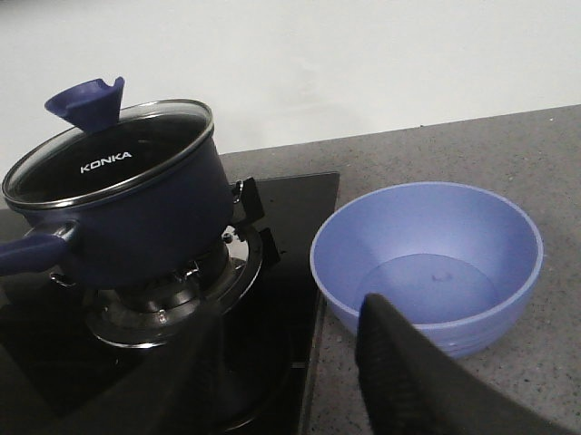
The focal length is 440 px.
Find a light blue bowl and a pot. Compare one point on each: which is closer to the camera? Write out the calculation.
Light blue bowl: at (450, 251), depth ≈ 36.4 cm
Pot: at (123, 197), depth ≈ 30.0 cm
Depths: 30.0 < 36.4
Closer to the camera: pot
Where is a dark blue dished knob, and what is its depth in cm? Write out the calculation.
Pixel: (89, 104)
Opposite edges: (81, 83), (97, 131)
Size in pixels = √((97 - 81)² + (131 - 83)²) = 51 px
Actual size ≈ 4.3 cm
Depth = focal length · actual size / size in pixels = 440 · 4.3 / 51 = 37.1 cm
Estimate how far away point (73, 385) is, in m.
0.356
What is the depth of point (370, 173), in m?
0.528
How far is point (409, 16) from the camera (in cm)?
53.1
